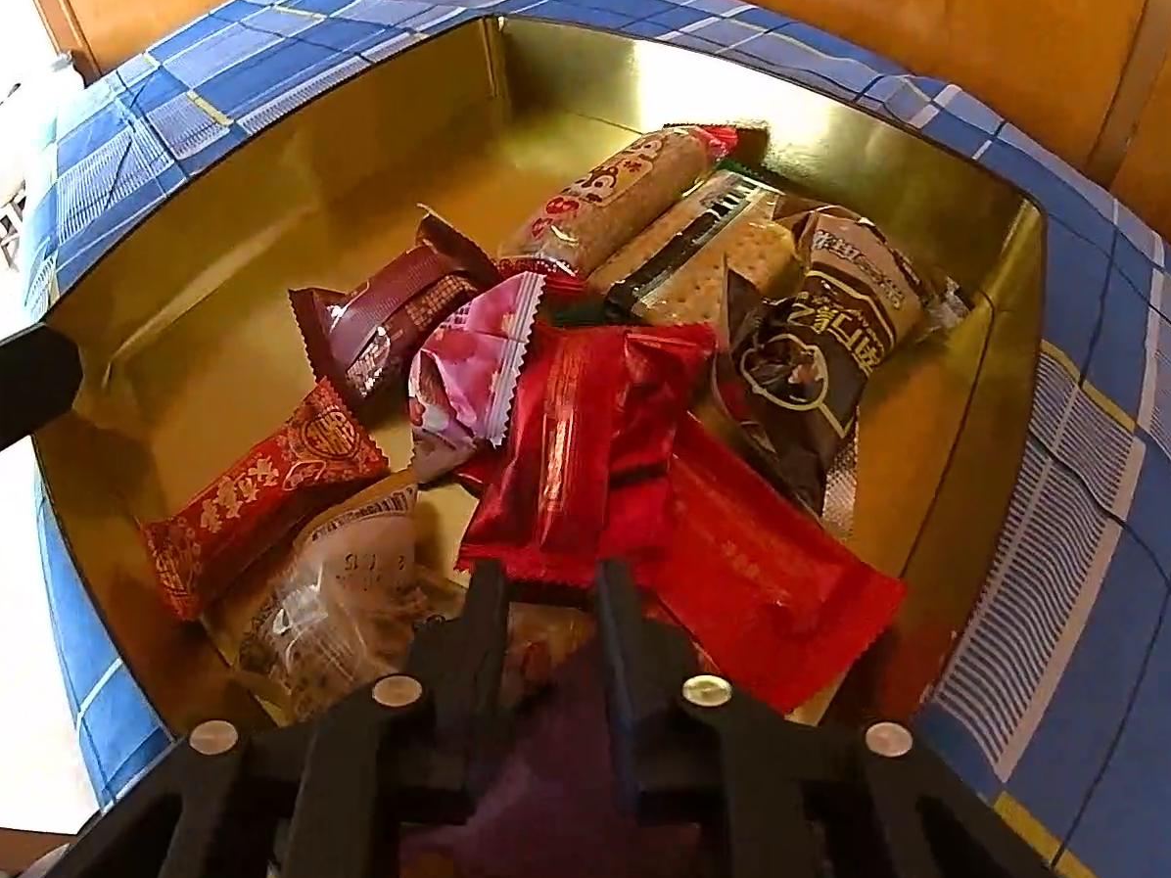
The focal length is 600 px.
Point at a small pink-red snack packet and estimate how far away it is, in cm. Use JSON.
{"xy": [467, 361], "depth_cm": 15.5}
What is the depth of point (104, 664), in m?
0.149
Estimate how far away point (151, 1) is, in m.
1.580
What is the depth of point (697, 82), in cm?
22.4
